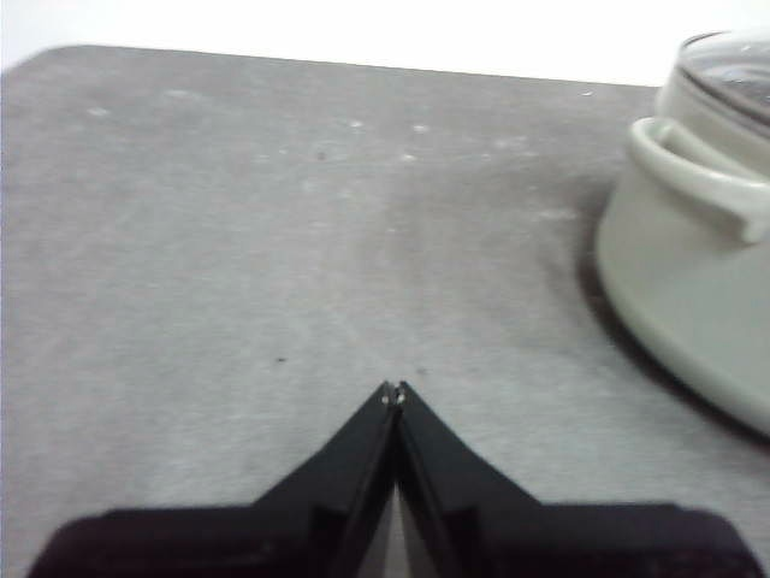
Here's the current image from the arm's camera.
How far does the arm still need to advance before the fingertips are even with the pot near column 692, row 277, in inches? about 4.5 inches
If you want to line up with the pot, is it a left or a right move? right
